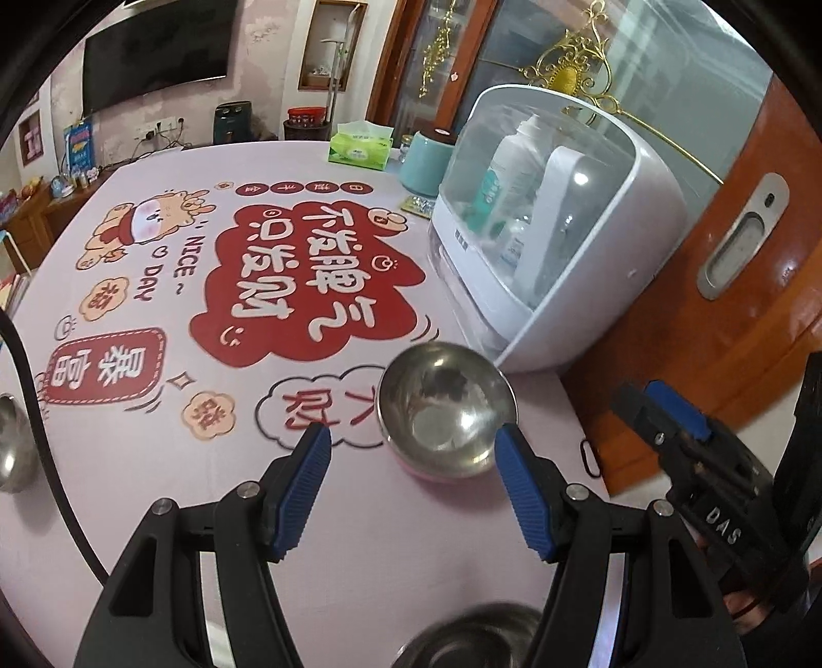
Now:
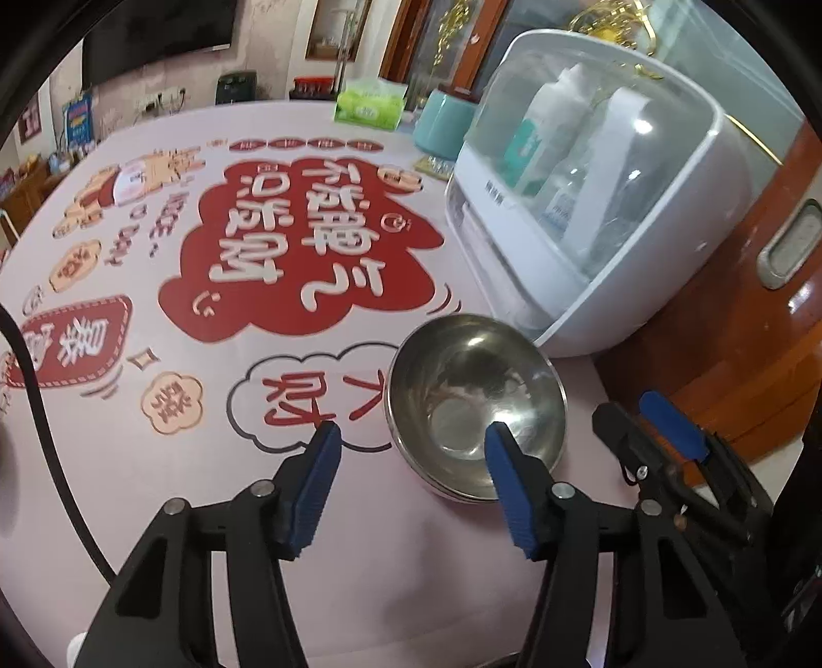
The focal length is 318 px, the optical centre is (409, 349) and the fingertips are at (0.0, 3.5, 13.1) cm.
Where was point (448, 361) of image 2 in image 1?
[422, 378]
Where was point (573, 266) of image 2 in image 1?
[520, 299]
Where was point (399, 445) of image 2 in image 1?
[389, 442]
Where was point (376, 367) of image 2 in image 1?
[371, 384]
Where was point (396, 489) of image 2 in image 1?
[388, 477]
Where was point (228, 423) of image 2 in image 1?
[257, 429]
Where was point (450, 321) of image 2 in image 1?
[421, 348]
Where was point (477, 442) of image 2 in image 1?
[448, 439]
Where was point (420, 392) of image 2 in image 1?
[401, 403]
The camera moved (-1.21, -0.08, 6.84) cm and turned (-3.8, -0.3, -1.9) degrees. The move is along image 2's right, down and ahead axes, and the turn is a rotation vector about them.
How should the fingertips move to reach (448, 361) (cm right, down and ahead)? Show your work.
In image 1: (422, 378)
Lens distortion: small
Corrected for the turn = (422, 378) rotated by (3.8, 0.3, 1.9) degrees = (423, 357)
Shift in x = 423 - 448 = -25 px
Pixels from centre = 423 - 409 = 14 px
Depth = (focal length × move right - pixels from centre × move ahead) / shift = (318 × (-1.21) - 14 × 6.84) / (-25) = (-384.78 - 95.76) / (-25) = -480.54 / (-25) = 19.2 cm
Right of the camera = (x - centre x) × depth / focal length = (448 - 409) × 19.2 / 318 = 2.4 cm
Down from the camera = (y - centre y) × depth / focal length = (361 - 349) × 19.2 / 318 = 0.7 cm
From the fingertips = (right, down, depth) - fingertips = (2.4, 0.7, 19.2) - (0.0, 3.5, 13.1) = (2.4, -2.8, 6.1) cm
Would the fingertips close on that exact spot? no
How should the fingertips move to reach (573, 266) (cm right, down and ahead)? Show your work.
In image 1: (520, 299)
Lens distortion: too large to triangulate
Depth ≈ 18.7 cm
Right of the camera ≈ 11.0 cm
Down from the camera ≈ -5.6 cm
From the fingertips = (right, down, depth) - fingertips = (11.0, -5.6, 18.7) - (0.0, 3.5, 13.1) = (11.0, -9.1, 5.6) cm
Would the fingertips close on that exact spot? no
